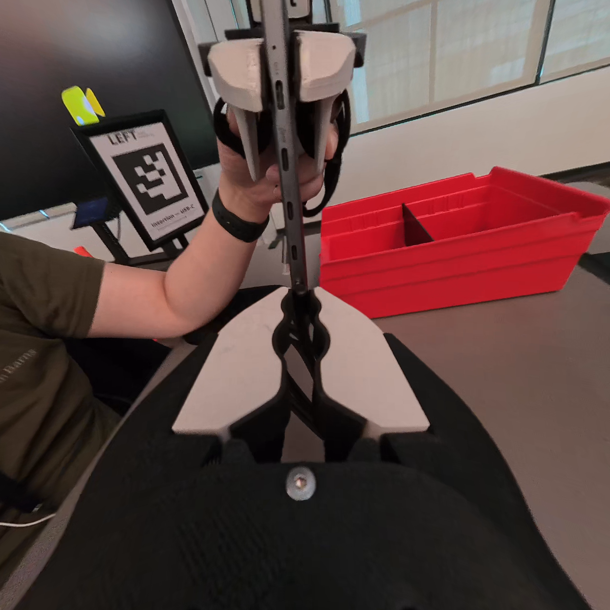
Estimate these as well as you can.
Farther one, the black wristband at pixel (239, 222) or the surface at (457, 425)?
the black wristband at pixel (239, 222)
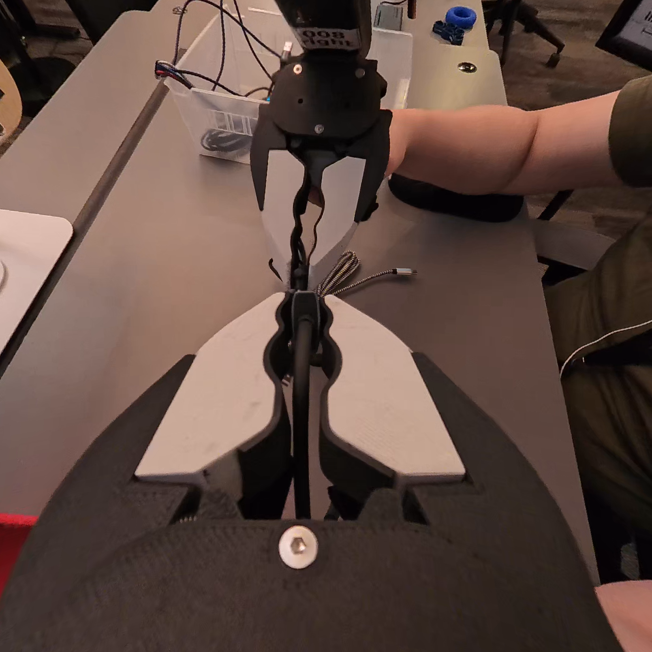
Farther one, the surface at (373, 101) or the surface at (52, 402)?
the surface at (52, 402)
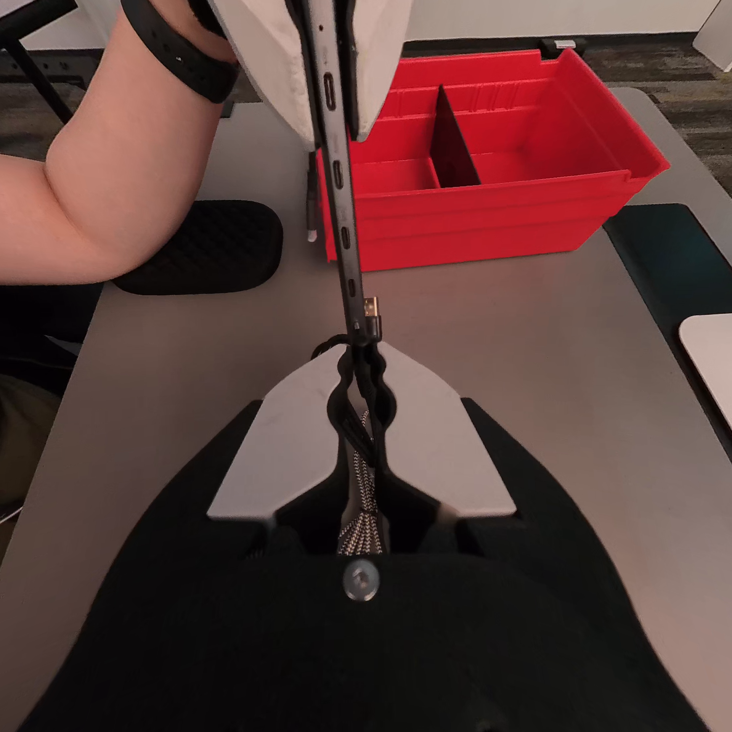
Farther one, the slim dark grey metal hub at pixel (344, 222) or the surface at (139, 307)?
the surface at (139, 307)
